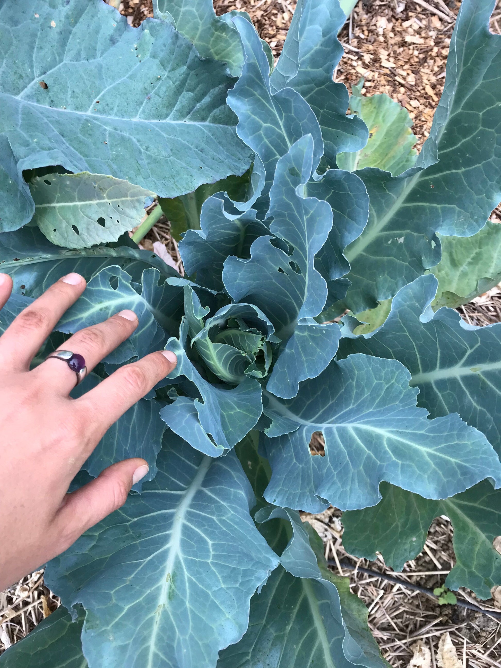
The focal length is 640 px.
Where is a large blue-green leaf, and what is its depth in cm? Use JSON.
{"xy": [290, 273], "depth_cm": 41.4}
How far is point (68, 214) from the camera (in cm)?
41.6
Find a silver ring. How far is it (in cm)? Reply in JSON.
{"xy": [71, 362], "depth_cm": 35.2}
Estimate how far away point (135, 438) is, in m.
0.422
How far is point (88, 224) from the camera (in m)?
0.416
